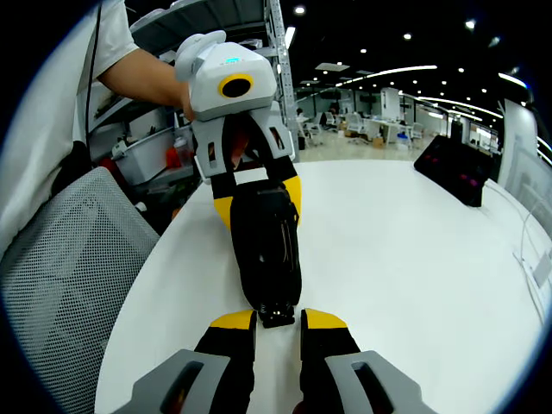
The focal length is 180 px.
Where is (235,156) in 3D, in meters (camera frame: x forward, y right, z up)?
(0.186, -0.046, 0.068)

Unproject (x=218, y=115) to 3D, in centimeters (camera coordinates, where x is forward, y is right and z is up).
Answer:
(13.9, -5.4, 9.4)

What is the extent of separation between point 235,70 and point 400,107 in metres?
5.95

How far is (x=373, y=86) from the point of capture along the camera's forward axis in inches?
153.34

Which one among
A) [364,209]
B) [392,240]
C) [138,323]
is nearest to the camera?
[138,323]

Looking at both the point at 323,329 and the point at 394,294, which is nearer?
the point at 323,329

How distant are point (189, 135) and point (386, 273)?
3.862 ft

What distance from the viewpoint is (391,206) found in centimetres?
24.0

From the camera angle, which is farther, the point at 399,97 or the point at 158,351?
the point at 399,97

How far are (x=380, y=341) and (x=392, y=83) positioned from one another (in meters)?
6.25

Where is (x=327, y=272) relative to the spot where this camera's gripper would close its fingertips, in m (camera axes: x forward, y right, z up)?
(0.037, 0.042, 0.012)

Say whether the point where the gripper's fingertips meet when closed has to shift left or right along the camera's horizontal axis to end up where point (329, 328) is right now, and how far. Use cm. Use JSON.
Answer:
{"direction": "right", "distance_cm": 2.2}

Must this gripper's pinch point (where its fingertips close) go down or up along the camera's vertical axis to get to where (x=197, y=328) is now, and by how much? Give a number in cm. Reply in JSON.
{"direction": "down", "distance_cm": 2.9}

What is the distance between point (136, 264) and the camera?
0.683 feet

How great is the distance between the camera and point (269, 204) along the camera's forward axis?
0.12 m

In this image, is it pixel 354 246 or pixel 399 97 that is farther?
pixel 399 97

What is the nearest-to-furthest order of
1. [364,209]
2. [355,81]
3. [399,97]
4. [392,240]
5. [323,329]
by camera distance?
[323,329] → [392,240] → [364,209] → [399,97] → [355,81]

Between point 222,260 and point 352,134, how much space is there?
14.667 ft

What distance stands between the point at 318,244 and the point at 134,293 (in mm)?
221

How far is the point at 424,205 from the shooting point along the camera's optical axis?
0.23m

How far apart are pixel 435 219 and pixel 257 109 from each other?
280 millimetres

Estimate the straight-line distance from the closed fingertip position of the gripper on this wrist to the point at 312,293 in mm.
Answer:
32

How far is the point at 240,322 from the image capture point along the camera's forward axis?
85 mm

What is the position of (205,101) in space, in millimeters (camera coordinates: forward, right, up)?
(108, -54, 88)

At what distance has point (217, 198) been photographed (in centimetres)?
16.2

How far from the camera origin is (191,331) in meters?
0.12

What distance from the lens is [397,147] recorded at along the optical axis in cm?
301.5
